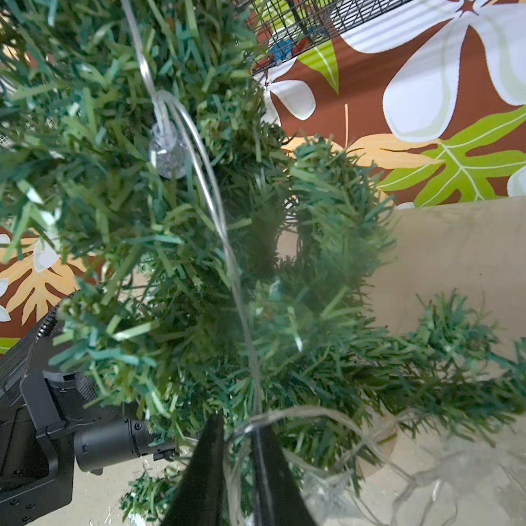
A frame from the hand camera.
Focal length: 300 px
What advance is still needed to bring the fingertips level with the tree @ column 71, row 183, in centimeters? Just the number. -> 2
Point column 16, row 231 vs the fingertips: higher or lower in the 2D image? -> higher
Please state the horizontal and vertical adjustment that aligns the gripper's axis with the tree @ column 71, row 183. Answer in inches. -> 2 to the left, then 3 up
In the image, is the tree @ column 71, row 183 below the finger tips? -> no
